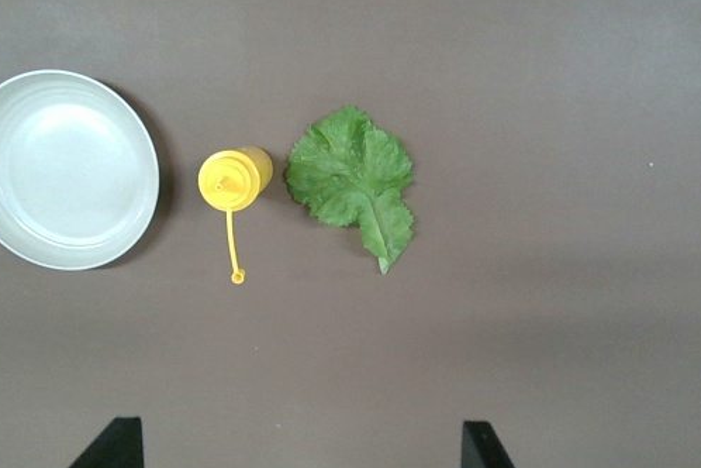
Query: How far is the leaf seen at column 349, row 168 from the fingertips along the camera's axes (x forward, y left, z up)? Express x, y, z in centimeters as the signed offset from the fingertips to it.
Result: (38.2, -1.8, 12.6)
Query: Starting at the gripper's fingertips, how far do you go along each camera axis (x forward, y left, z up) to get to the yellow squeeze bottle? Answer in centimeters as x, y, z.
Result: (24.5, 7.0, 10.3)
